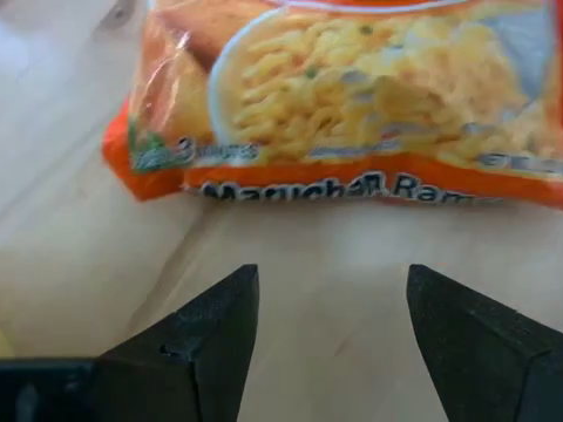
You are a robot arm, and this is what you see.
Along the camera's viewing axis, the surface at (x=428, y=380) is 11.6 cm out.
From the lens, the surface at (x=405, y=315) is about 11.9 cm away.
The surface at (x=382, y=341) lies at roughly 11.9 cm from the camera.
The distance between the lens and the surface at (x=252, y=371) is 12.0 cm.
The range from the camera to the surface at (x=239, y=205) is 12.7 cm.
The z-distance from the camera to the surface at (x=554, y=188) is 10.0 cm.
